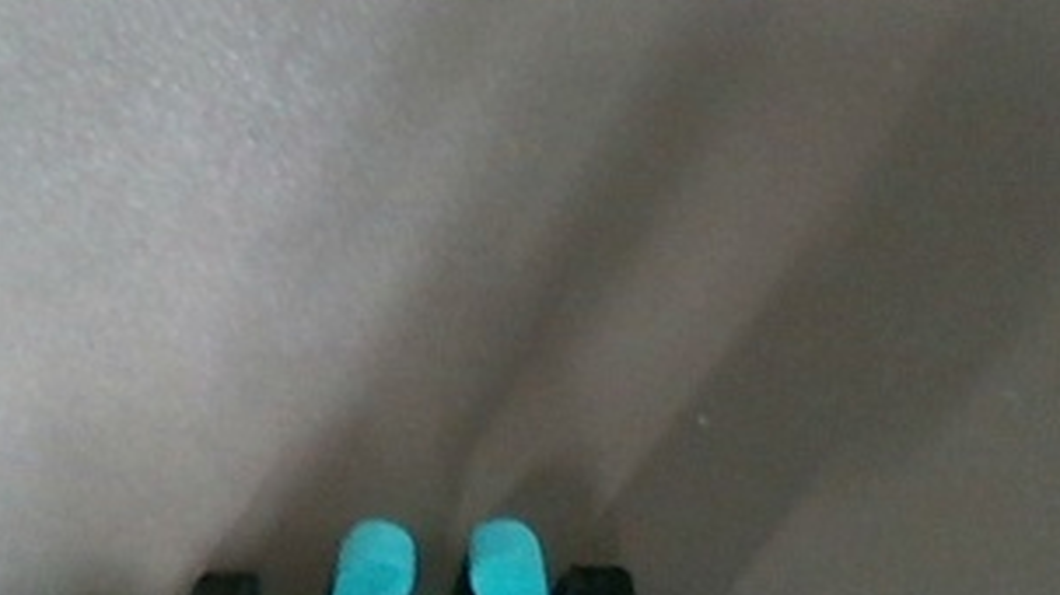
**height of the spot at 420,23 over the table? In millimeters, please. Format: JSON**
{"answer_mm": 0}

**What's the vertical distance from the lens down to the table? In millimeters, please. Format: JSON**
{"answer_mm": 146}

